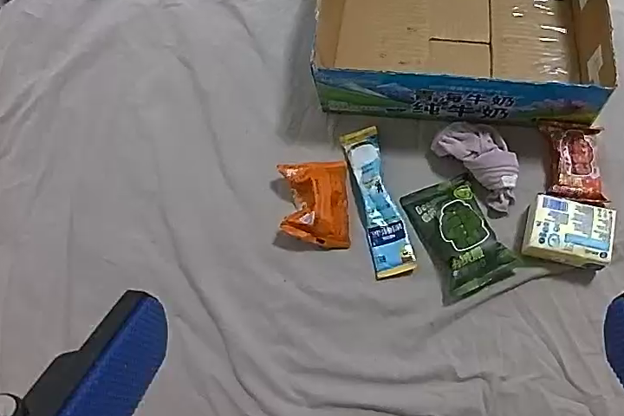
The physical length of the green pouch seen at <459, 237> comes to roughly 11 cm.
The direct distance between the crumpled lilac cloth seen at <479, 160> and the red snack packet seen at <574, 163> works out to 10 cm.
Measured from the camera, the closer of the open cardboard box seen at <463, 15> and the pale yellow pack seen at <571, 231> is the pale yellow pack.
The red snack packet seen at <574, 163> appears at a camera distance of 51 cm.
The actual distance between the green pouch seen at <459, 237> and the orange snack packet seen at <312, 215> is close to 14 cm.
